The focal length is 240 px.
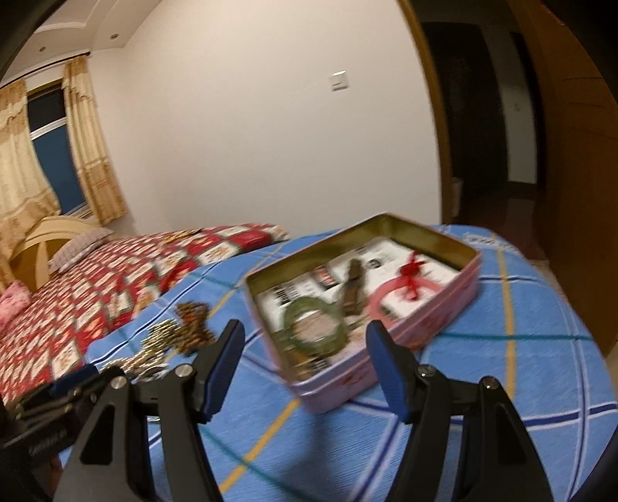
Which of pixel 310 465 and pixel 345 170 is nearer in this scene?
pixel 310 465

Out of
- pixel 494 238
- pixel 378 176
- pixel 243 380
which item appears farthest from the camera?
pixel 378 176

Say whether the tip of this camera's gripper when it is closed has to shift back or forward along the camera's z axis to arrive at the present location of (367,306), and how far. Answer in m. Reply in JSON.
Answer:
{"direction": "forward", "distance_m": 0.090}

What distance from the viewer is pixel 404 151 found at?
3.278 feet

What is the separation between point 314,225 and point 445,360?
136.0 centimetres

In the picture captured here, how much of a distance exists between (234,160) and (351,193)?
31.66 inches

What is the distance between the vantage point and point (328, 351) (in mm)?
183

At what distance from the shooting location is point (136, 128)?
1.553 m

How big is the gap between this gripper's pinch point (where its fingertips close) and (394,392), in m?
0.066

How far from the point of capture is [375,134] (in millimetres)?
1017

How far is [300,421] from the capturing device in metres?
0.142

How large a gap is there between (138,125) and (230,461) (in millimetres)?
2545

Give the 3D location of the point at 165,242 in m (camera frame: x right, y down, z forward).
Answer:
(-0.412, -0.064, 0.632)

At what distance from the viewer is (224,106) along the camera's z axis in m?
1.225

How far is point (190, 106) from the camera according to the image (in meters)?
1.300

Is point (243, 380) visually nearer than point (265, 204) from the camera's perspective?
Yes

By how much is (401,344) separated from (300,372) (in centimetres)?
8.3

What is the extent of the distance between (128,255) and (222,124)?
42.47 inches

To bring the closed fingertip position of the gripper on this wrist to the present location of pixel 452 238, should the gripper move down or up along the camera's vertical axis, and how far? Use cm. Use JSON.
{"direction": "up", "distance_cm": 6.1}

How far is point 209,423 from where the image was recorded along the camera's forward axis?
0.483 ft

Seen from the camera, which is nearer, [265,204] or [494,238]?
[494,238]

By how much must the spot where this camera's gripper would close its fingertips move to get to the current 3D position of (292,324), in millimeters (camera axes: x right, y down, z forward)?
(-10, 22, 95)

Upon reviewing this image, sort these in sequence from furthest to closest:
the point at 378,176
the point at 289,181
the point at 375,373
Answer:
the point at 289,181
the point at 378,176
the point at 375,373

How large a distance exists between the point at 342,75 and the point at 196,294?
3.930 feet

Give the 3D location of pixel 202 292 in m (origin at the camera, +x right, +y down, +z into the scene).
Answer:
(-0.140, 0.040, 0.311)

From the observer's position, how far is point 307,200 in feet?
4.562

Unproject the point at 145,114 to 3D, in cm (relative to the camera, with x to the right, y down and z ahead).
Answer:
(-140.9, -135.0, 147.0)
